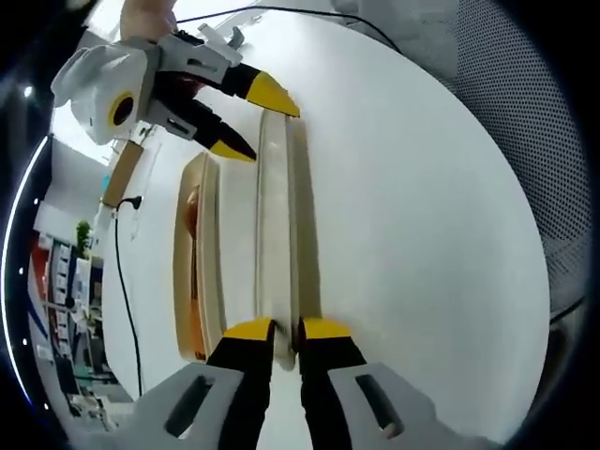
pixel (430, 341)-pixel (303, 168) closer to camera = Pixel (430, 341)
straight-line distance pixel (239, 204) to pixel (303, 168) = 0.071 m
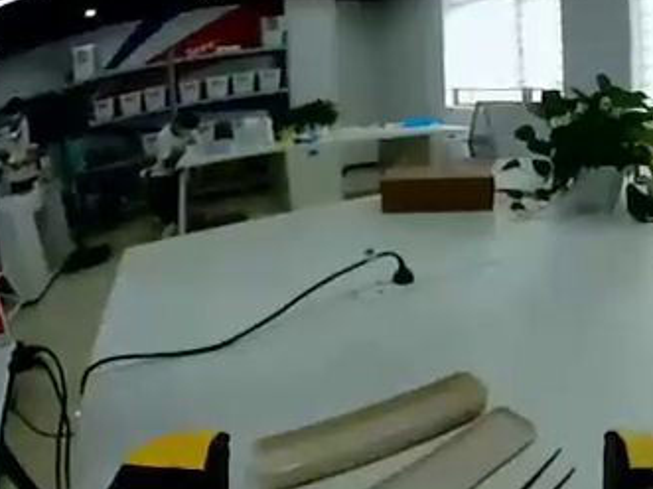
pixel (170, 273)-pixel (405, 411) closer to camera = Pixel (405, 411)
straight-line distance pixel (235, 178) to pixel (640, 381) = 4.571 m
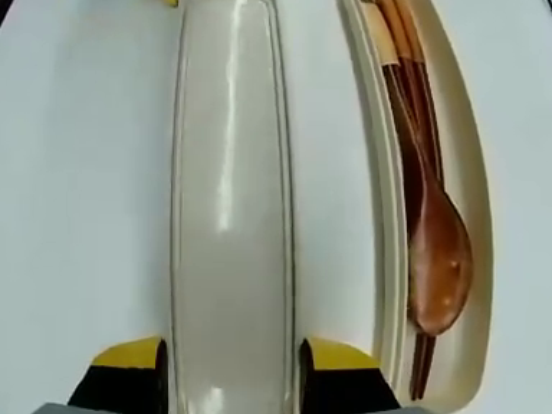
straight-line distance pixel (253, 9) to pixel (7, 328) = 0.233 m
